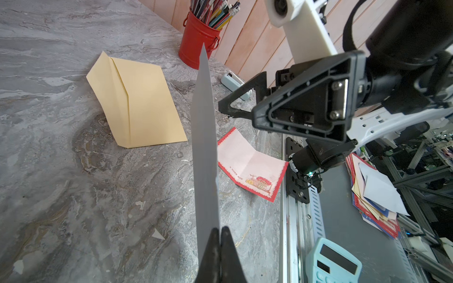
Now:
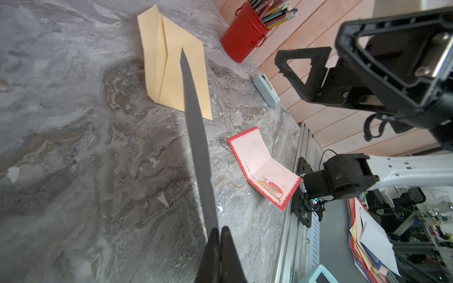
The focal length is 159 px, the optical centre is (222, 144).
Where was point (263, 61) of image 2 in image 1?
[227, 56]
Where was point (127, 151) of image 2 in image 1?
[113, 205]
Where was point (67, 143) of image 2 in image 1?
[57, 221]
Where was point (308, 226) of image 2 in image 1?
[307, 202]
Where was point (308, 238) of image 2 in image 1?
[309, 213]
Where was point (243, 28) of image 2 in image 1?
[194, 38]
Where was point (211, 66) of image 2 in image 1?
[174, 86]
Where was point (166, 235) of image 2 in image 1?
[168, 265]
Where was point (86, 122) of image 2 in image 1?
[69, 195]
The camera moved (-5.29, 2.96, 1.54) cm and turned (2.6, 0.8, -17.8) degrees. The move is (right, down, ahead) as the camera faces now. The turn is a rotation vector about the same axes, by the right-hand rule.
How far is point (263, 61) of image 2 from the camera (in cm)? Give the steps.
Match in image 1: (227, 56)
Lens distortion: small, but non-square pixels can throw off triangulation
Estimated depth ≈ 61.7 cm
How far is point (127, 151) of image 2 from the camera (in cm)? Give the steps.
Match in image 1: (113, 205)
Lens distortion: small
Without the rotation = (113, 205) rotated by (-2.6, -0.8, 17.8) degrees = (93, 176)
Parallax in x = 93 − 127 = -34 px
Pixels from centre = 93 − 222 = -129 px
Depth = (focal length × move right − pixels from centre × move ahead) / parallax = (159 × (-5.29) − (-129) × 1.54) / (-34) = (-841.11 − (-198.66)) / (-34) = -642.45 / (-34) = 18.9 cm
